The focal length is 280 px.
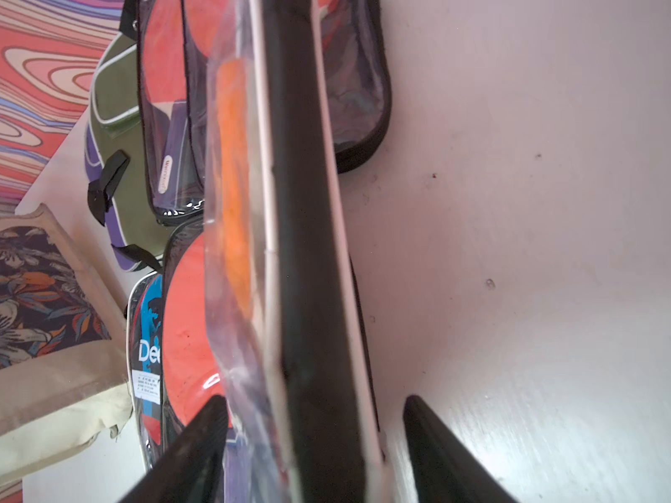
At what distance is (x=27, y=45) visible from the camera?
15.47 inches

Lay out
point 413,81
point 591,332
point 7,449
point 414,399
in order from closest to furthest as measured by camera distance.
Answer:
point 414,399
point 591,332
point 413,81
point 7,449

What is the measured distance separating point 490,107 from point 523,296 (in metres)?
0.110

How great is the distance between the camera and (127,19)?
1.046ft

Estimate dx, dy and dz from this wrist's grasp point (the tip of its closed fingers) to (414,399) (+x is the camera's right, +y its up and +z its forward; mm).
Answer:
(33, 5, 1)

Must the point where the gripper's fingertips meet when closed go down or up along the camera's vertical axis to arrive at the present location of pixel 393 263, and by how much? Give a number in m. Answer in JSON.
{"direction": "up", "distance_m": 0.042}

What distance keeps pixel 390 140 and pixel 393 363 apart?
15.1 centimetres

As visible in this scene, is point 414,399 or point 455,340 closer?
point 414,399

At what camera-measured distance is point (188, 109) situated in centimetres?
25.5

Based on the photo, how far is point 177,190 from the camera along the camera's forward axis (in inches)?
10.12

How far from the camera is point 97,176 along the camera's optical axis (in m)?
0.387

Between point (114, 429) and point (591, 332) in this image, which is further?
point (114, 429)

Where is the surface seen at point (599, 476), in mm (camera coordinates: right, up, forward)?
(131, -105, 153)

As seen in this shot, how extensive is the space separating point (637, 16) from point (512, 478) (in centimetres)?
23.9

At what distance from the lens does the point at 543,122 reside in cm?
17.3

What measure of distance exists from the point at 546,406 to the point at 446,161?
0.144 m

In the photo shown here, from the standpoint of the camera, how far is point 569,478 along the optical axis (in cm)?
15.7

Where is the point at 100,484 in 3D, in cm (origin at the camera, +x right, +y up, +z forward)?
(-33.5, -30.9, 37.3)

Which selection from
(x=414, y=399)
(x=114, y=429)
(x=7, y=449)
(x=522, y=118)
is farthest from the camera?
(x=114, y=429)

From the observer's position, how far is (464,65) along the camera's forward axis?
0.195 m

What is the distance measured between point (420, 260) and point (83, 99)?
0.664 metres

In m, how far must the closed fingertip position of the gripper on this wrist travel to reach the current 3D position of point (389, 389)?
0.122

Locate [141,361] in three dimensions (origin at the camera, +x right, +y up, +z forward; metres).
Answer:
(-0.212, -0.112, 0.291)

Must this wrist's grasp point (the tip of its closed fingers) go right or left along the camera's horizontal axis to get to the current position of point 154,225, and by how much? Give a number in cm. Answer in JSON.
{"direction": "left", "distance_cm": 19.7}

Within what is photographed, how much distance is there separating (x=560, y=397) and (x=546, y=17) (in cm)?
20.2

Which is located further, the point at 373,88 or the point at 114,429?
the point at 114,429

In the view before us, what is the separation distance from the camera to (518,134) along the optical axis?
17.8 cm
